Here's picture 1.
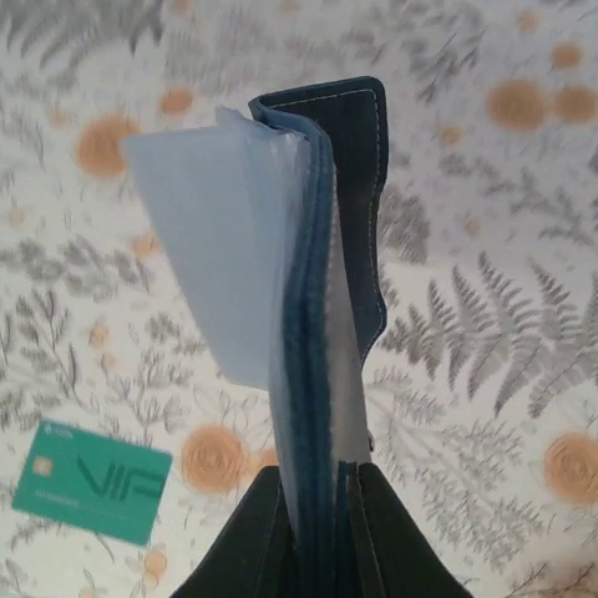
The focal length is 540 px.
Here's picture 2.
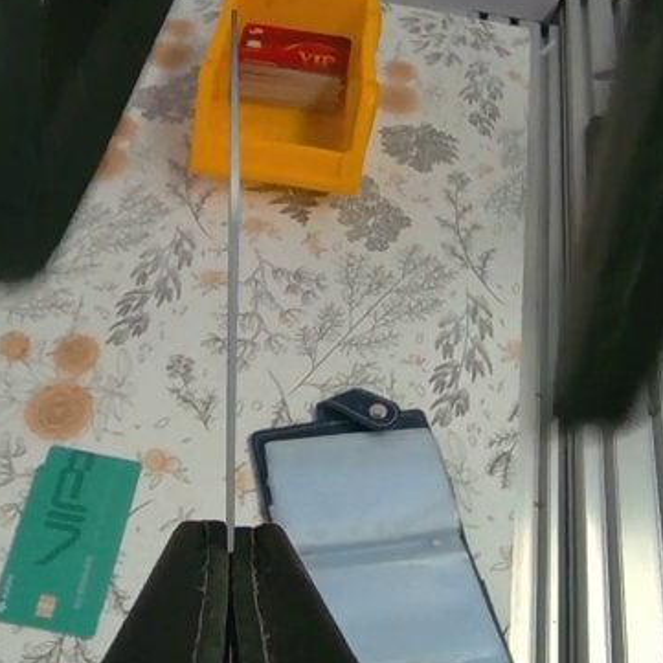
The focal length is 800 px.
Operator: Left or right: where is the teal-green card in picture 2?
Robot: left
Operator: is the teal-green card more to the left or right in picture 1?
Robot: left
